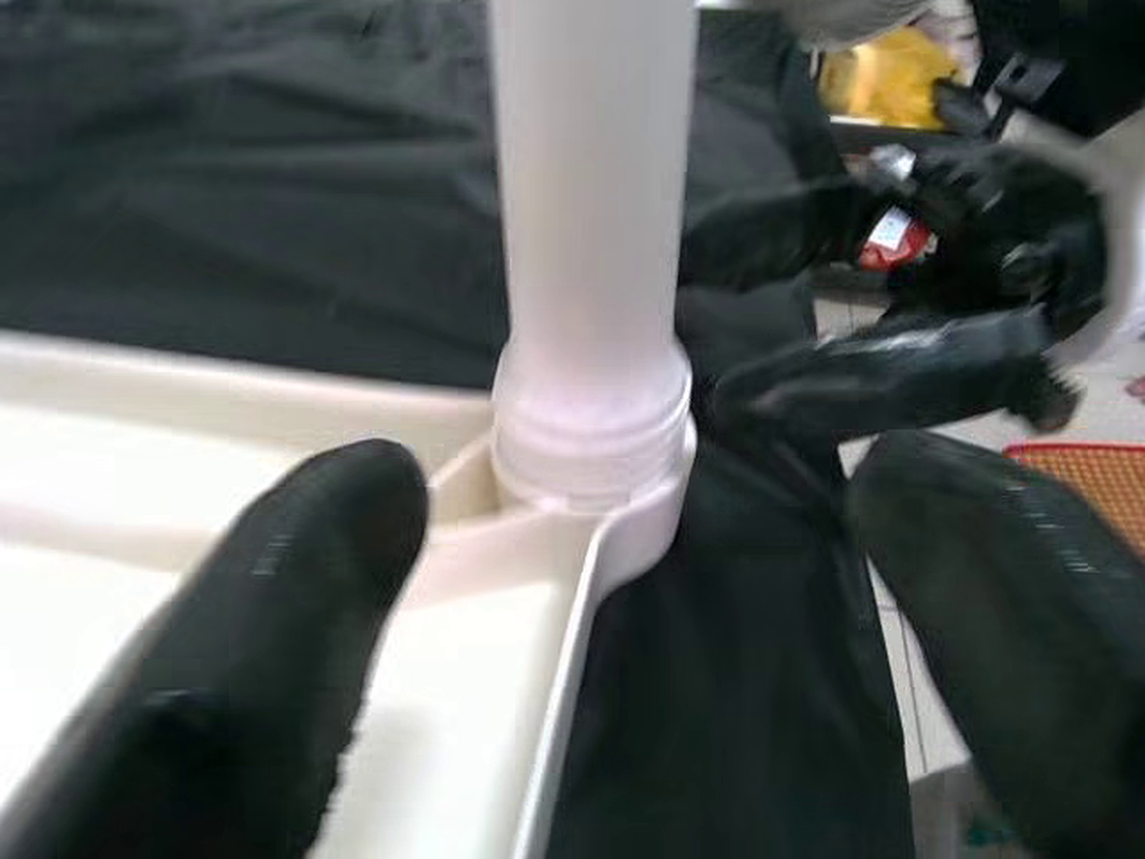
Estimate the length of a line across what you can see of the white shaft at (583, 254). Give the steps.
Actual span ~ 3.7 cm
Opposite edges: (507, 254), (677, 254)
Span in the image = 677 - 507 = 170 px
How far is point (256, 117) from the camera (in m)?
0.37
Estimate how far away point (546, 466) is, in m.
0.17
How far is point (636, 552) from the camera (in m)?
0.18
